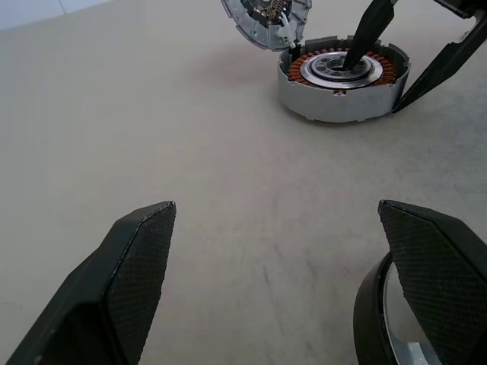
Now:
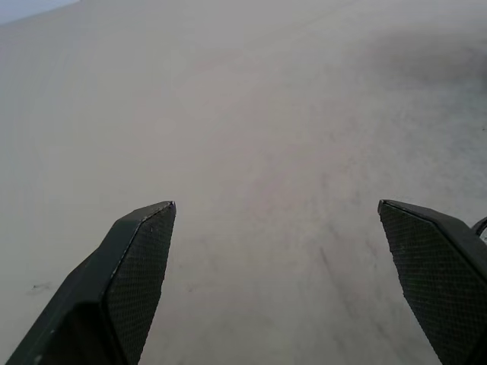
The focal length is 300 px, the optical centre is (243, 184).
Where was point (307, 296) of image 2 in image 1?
[262, 311]
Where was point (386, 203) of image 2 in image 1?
on the gripper
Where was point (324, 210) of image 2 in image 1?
[285, 225]
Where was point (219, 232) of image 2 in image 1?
[183, 248]
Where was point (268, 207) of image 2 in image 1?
[232, 223]
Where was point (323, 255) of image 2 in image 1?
[281, 270]
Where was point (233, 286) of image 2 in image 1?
[192, 301]
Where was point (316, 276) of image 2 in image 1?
[273, 290]
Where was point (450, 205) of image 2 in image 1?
hidden
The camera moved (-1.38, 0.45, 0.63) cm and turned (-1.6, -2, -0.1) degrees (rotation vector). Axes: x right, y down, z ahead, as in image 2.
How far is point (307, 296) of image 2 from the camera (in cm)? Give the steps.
Match in image 1: (262, 311)
Lens distortion: small
Corrected for the turn = (262, 311) rotated by (1.6, 2, 0.1) degrees = (272, 302)
Parallax in x = 272 − 307 = -35 px
Pixels from centre = 272 − 243 = 29 px
Depth = (focal length × move right − pixels from centre × move ahead) / parallax = (300 × (-1.38) − 29 × 0.63) / (-35) = (-414 − 18.27) / (-35) = -432.27 / (-35) = 12.4 cm
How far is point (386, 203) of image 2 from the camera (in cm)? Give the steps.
Match in image 1: it moves with the camera, so can't triangulate
Estimated depth ≈ 10.0 cm
